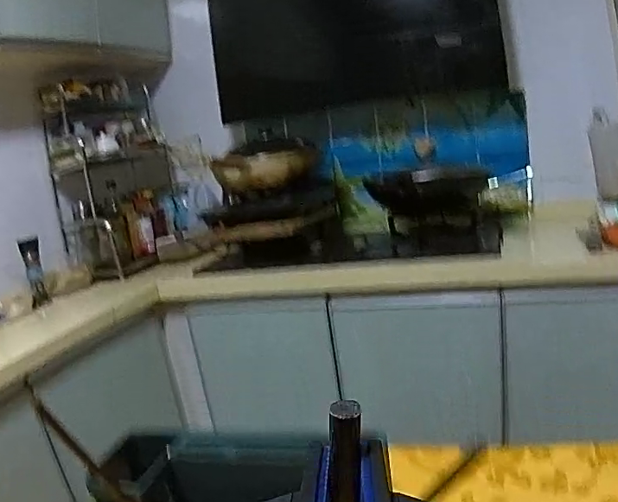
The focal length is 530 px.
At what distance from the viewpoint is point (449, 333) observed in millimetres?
1049

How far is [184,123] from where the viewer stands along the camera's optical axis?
1777mm

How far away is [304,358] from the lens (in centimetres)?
117.7

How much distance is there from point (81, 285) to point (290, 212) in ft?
2.05

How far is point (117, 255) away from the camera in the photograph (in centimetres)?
141.9

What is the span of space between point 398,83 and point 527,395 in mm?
875

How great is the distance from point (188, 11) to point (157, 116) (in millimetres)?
387

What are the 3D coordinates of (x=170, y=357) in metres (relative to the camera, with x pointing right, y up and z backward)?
(-0.356, -0.264, -1.313)

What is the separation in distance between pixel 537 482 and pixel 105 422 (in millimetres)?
905

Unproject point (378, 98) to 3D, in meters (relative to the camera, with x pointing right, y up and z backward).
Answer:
(0.184, 0.423, -1.426)

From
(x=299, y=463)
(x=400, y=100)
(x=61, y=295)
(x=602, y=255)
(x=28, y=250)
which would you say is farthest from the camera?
(x=400, y=100)

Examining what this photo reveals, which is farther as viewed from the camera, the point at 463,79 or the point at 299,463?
the point at 463,79

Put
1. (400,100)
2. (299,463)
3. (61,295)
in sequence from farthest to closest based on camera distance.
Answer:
(400,100), (61,295), (299,463)

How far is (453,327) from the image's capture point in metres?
1.04

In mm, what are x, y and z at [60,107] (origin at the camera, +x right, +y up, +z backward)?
(-706, 428, -1370)

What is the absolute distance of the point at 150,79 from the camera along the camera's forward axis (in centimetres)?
176.7

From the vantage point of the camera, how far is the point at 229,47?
1533 mm

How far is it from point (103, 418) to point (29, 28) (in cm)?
98.2

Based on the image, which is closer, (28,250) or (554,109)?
(28,250)

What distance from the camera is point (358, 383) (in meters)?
1.15

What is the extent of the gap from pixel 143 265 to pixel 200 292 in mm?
371

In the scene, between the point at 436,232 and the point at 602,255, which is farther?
the point at 436,232

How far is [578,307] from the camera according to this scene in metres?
0.94
